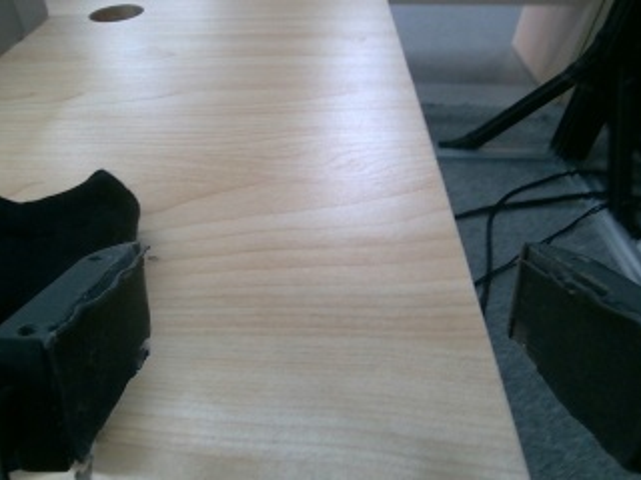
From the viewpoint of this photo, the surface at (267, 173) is 21cm away.
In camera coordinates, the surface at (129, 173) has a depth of 21cm.
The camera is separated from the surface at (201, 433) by 12cm.
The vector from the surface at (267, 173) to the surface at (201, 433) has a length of 13cm.
